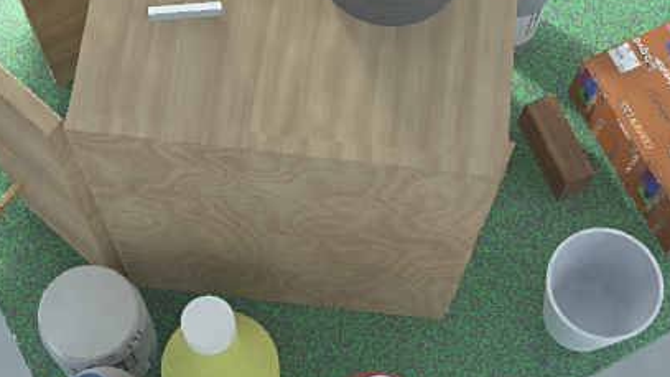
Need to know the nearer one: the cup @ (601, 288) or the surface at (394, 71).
the surface at (394, 71)

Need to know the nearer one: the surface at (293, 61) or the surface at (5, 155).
the surface at (293, 61)

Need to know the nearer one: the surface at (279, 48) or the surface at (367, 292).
the surface at (279, 48)

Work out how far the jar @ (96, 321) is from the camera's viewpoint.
approx. 90.4 cm

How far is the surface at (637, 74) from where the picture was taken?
approx. 103.3 cm

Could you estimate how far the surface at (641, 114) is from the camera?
approx. 102.0 cm

